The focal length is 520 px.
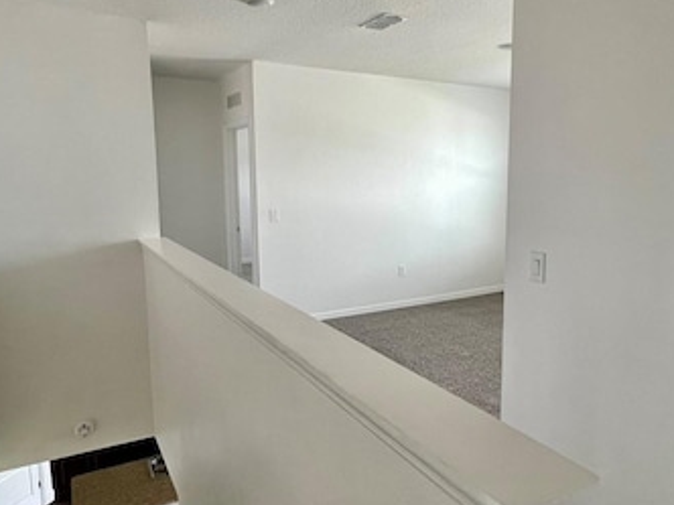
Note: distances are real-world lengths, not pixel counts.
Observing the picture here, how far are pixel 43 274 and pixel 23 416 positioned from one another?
94cm

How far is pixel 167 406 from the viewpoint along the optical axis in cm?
340

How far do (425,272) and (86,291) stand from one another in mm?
3621

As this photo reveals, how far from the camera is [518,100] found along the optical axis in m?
1.91

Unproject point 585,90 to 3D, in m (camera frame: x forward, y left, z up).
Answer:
(1.65, -0.84, 0.54)

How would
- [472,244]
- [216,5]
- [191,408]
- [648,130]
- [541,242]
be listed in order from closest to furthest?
[648,130]
[541,242]
[191,408]
[216,5]
[472,244]

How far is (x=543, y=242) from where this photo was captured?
6.10 feet

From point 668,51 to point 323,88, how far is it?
13.6 ft

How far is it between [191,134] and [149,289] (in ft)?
10.0

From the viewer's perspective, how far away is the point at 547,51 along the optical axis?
5.81 feet

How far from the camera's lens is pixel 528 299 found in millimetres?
1956

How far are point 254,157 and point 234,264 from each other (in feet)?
5.68

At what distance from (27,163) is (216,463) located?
2273 millimetres

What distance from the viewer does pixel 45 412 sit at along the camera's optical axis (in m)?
3.66

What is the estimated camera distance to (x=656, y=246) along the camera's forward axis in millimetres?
1471

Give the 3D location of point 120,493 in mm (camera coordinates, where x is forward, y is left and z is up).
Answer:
(4731, 1807, -2068)

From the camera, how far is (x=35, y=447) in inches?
144

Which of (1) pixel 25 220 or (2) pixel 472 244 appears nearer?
(1) pixel 25 220

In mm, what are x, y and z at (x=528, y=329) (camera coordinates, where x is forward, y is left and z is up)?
(1967, -761, -302)

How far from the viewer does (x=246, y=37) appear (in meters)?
3.98

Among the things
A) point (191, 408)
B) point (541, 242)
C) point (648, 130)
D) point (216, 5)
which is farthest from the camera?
point (216, 5)

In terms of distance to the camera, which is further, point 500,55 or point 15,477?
point 15,477

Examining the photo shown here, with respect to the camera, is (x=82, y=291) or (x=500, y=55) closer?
(x=82, y=291)
